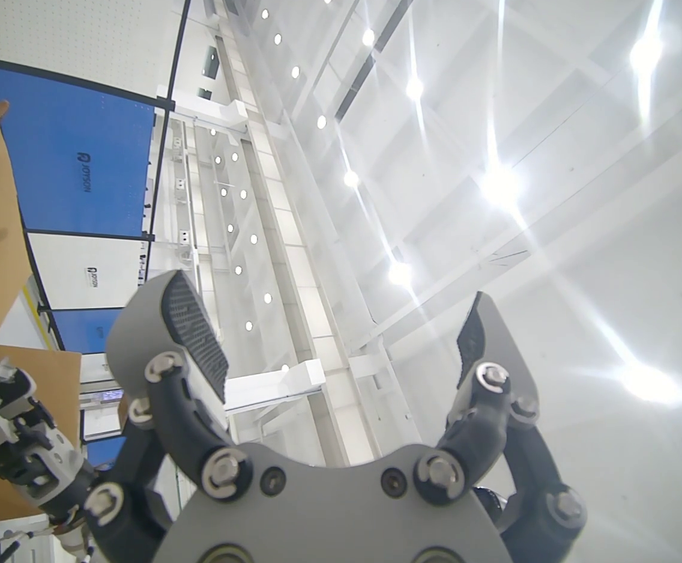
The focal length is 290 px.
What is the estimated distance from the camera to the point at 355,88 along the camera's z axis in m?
4.941

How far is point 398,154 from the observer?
4.398 meters

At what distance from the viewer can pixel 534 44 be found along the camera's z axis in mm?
2980

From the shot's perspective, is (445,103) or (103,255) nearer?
(103,255)

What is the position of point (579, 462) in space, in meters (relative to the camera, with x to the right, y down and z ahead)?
(2.526, 1.926, 2.895)

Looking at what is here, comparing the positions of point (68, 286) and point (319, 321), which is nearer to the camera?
point (68, 286)

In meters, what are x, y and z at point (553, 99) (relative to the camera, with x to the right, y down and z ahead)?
(2.277, -1.953, 2.930)

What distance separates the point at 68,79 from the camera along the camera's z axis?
160.1cm

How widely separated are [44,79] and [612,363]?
16.606 ft

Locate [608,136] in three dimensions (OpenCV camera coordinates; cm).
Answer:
(262.5, -142.2, 264.1)

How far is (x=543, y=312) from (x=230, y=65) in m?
8.317

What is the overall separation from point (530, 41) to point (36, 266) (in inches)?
226.29

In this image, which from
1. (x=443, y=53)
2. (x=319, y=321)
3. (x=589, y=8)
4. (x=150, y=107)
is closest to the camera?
(x=150, y=107)

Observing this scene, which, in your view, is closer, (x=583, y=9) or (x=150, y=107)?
(x=150, y=107)

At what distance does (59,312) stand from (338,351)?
4.081 metres

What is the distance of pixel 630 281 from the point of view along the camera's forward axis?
101.22 inches

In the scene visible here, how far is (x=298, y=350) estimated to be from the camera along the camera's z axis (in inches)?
230.98

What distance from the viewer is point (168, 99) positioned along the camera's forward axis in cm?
190.9

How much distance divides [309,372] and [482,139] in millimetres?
4277

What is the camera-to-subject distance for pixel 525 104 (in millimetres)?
3142

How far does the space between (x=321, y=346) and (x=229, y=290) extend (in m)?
3.279

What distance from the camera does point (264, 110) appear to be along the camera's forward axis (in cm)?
682.6

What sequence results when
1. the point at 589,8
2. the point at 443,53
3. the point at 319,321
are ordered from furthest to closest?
1. the point at 319,321
2. the point at 443,53
3. the point at 589,8
